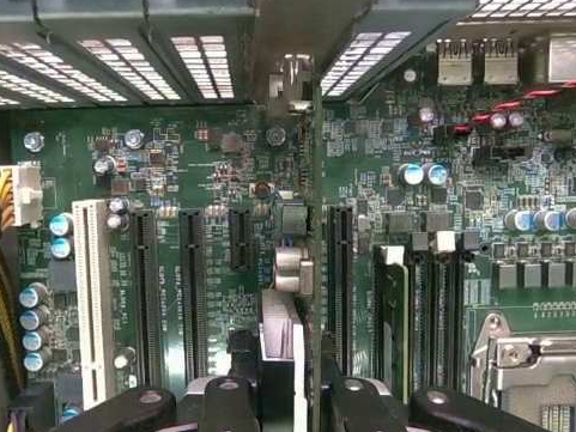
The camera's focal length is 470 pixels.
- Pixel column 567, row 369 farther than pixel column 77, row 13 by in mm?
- 124 mm.
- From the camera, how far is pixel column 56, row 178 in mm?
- 189 mm.
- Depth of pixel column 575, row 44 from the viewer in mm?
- 174 mm.
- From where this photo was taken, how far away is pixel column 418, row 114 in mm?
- 190 mm.
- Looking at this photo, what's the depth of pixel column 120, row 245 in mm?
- 192 mm.
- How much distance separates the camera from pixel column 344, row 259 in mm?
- 195 mm.
